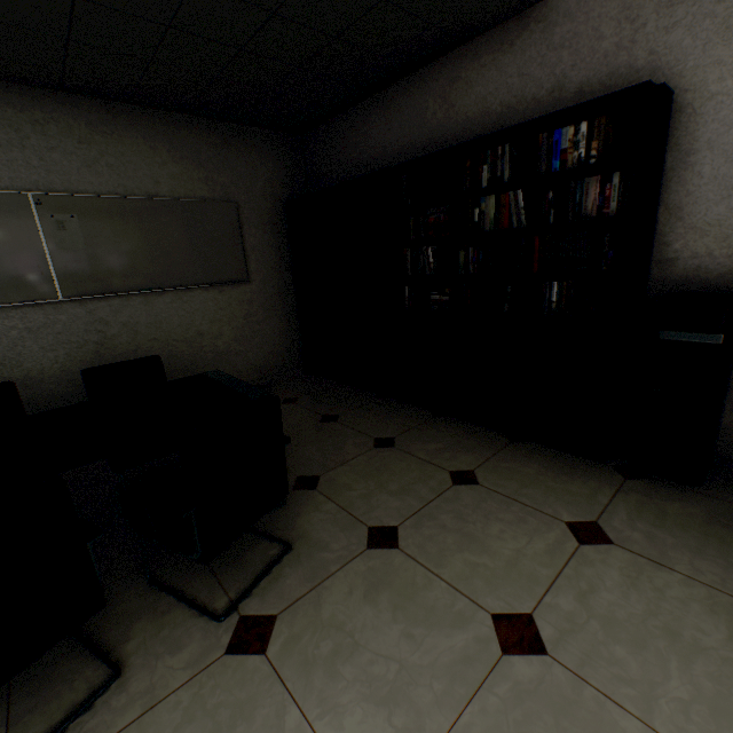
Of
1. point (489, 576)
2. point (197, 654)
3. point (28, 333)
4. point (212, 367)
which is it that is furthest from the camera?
point (212, 367)

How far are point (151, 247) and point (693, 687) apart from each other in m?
4.70

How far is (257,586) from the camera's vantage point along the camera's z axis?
172cm

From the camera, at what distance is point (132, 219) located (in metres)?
3.58

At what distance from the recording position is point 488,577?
168 centimetres

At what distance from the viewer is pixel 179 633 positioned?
153 centimetres

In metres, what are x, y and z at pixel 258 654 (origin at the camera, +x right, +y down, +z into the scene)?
(-0.42, 1.12, 1.42)

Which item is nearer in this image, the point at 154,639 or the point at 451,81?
the point at 154,639

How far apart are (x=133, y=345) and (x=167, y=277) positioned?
79 cm

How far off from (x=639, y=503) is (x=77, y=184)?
494cm

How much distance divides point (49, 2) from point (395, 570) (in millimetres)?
3691

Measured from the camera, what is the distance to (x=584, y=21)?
2.31m

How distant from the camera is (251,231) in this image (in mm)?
4398

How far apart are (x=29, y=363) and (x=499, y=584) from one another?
408 centimetres

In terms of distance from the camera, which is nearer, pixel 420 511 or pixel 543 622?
pixel 543 622

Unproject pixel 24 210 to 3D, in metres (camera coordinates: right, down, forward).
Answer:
(-2.87, -1.31, 3.08)

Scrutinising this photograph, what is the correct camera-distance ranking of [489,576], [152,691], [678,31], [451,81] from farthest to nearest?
1. [451,81]
2. [678,31]
3. [489,576]
4. [152,691]

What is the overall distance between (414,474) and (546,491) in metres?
0.82

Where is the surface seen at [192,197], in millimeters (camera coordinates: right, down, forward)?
(-1859, -1810, 3926)

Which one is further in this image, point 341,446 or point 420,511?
point 341,446

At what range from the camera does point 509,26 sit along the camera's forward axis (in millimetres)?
2629

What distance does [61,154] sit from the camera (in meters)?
3.19

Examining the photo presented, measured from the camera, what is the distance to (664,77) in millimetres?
2104
